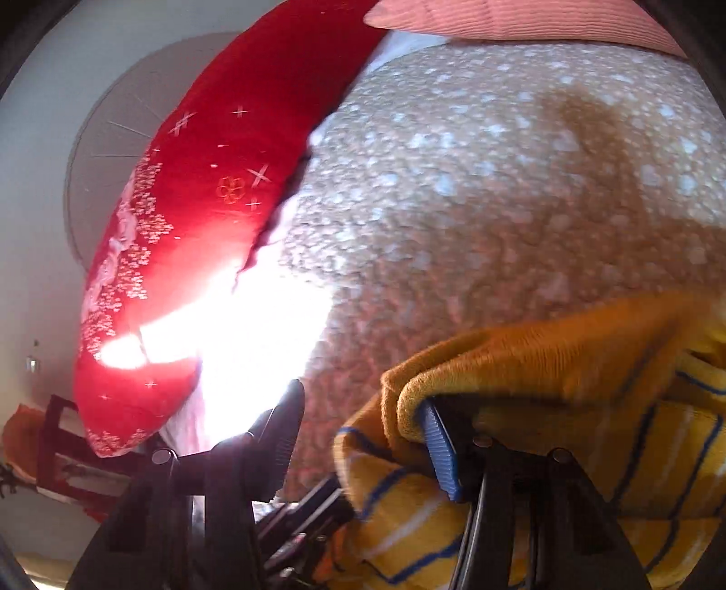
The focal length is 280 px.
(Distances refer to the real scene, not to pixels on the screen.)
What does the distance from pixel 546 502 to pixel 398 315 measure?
0.467 feet

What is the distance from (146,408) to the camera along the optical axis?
365mm

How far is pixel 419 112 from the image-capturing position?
0.197 metres

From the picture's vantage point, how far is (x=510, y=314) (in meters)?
0.132

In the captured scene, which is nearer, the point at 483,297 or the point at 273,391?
the point at 483,297

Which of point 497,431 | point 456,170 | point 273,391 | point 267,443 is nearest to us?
point 267,443

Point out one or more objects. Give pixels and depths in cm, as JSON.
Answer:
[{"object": "yellow garment", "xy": [566, 386], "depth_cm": 8.2}]

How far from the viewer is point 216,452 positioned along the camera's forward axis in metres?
0.066

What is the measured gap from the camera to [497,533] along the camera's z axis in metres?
0.042

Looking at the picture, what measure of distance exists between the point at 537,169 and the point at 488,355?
124 mm

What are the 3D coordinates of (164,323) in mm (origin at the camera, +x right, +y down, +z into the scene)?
(-247, 14, 294)

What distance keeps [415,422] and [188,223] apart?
295 millimetres

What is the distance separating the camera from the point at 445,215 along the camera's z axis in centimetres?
16.9

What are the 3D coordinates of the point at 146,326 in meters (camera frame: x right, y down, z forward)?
(-0.271, 0.019, 0.283)

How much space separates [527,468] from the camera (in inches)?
2.40

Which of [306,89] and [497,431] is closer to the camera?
[497,431]

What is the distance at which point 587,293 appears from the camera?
10.4cm

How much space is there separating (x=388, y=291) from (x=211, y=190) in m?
0.227
